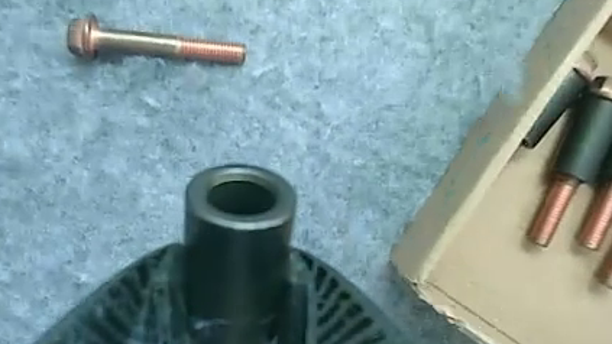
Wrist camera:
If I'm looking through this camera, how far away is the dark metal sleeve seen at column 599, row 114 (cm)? roughly 27.0 cm
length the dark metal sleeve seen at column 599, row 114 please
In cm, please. roughly 3.5 cm
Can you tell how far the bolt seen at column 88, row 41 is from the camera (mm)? roughly 277 mm
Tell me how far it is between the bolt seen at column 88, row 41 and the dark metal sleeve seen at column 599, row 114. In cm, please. roughly 21.5 cm
